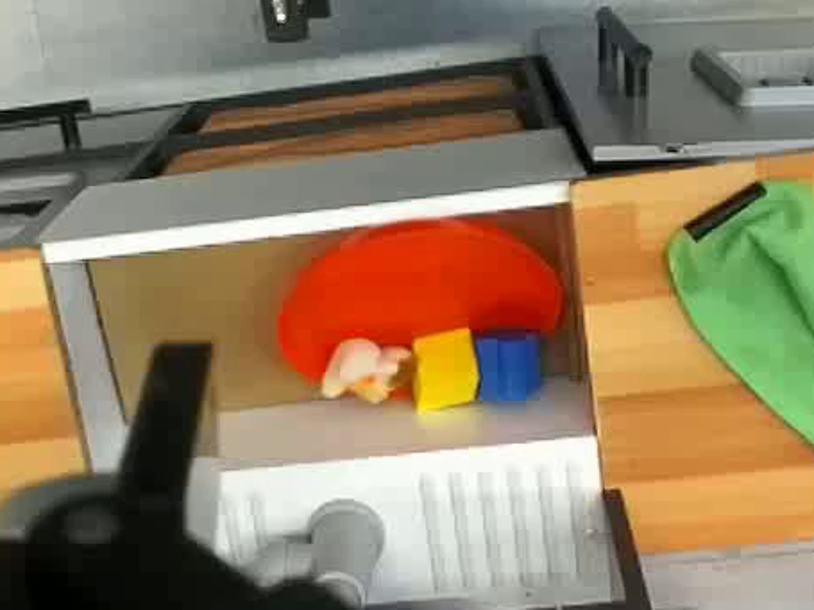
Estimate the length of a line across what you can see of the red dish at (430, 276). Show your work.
True size ≈ 18.2 cm
Opposite edges: (279, 318), (547, 263)
Apparent size = √((547 - 279)² + (318 - 263)²) = 274 px
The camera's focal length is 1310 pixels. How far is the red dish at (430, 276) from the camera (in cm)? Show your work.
Depth = focal length · true size / apparent size = 1310 · 18.2 / 274 = 87.0 cm
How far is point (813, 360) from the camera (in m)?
0.78
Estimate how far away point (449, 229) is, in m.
0.85
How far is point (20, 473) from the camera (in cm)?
87.9
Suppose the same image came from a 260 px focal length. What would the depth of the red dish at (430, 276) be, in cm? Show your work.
Depth = focal length · true size / apparent size = 260 · 18.2 / 274 = 17.3 cm
